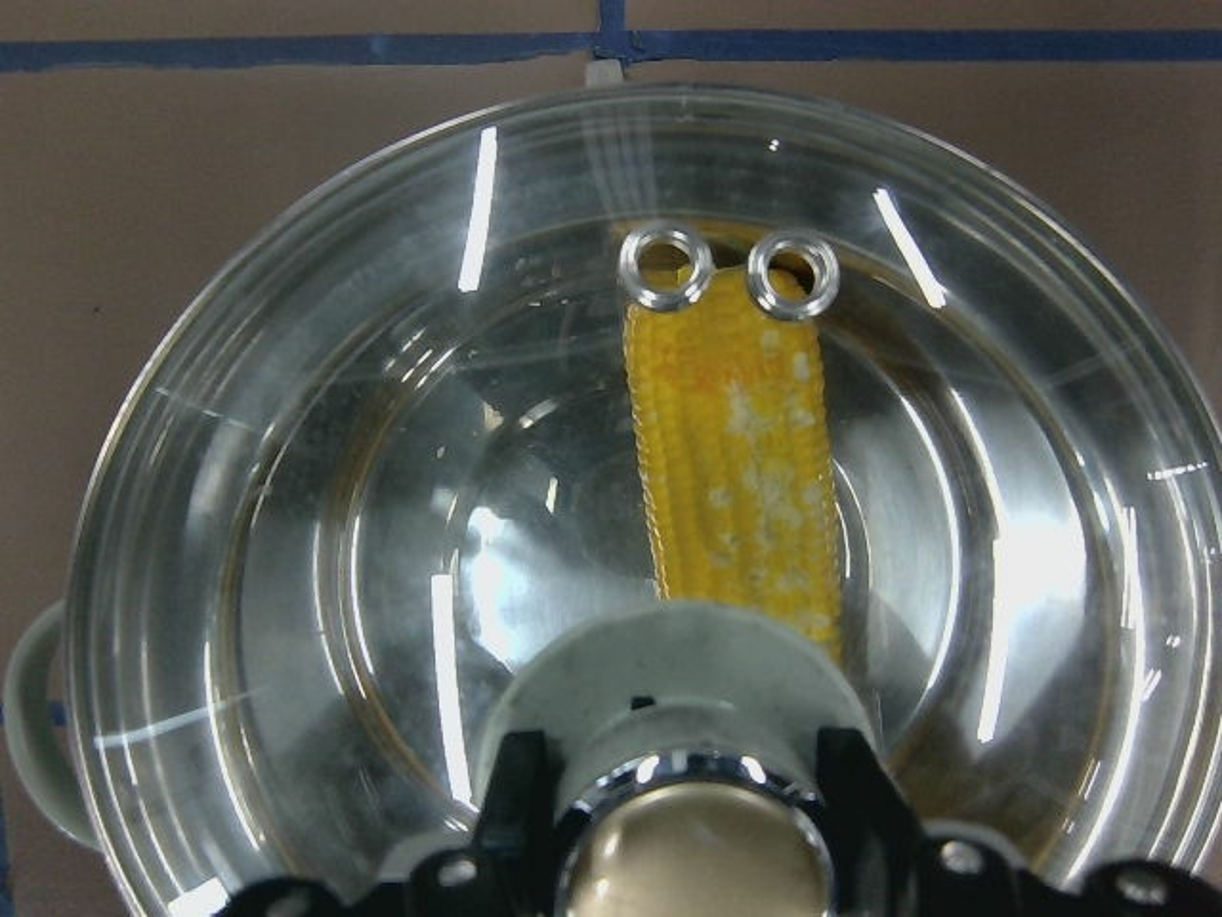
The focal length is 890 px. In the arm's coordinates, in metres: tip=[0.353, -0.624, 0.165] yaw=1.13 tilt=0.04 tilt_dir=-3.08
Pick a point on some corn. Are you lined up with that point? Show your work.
Corn: pixel (722, 377)
Spot straight below the gripper: (680, 778)
Offset right in the image ≈ 0.016 m
Offset up in the image ≈ 0.073 m
Image right, in the arm's axes = (cos(yaw), sin(yaw)) = (cos(1.13), sin(1.13)) = (0.427, 0.904)
Image up, in the arm's axes = (-sin(yaw), cos(yaw)) = (-0.904, 0.427)
Move = offset right × image right + offset up × image up = 0.016 × (0.427, 0.904) + 0.073 × (-0.904, 0.427) = (-0.059, 0.046) m
Target = tip + move = (0.353, -0.624) + (-0.059, 0.046) = (0.294, -0.578) m
Length of the move = √((-0.059)² + 0.046²) = 0.075 m
Lined up (within 0.02 m)? 0.075 ≥ 0.02, so no
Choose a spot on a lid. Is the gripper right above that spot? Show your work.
Lid: pixel (367, 491)
Spot straight below the gripper: (680, 778)
Offset right in the image ≈ -0.088 m
Offset up in the image ≈ 0.040 m
Image right, in the arm's axes = (cos(yaw), sin(yaw)) = (cos(1.13), sin(1.13)) = (0.427, 0.904)
Image up, in the arm's axes = (-sin(yaw), cos(yaw)) = (-0.904, 0.427)
Move = offset right × image right + offset up × image up = -0.088 × (0.427, 0.904) + 0.040 × (-0.904, 0.427) = (-0.074, -0.062) m
Target = tip + move = (0.353, -0.624) + (-0.074, -0.062) = (0.279, -0.686) m
Length of the move = √((-0.074)² + (-0.062)²) = 0.097 m
Lined up (within 0.02 m)? 0.097 ≥ 0.02, so no
